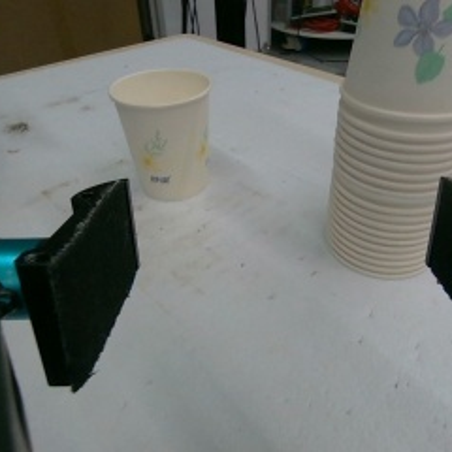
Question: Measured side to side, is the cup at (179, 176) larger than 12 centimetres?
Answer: nope

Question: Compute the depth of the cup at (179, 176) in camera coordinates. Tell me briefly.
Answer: Measured from the camera, the cup at (179, 176) is 0.299 metres away.

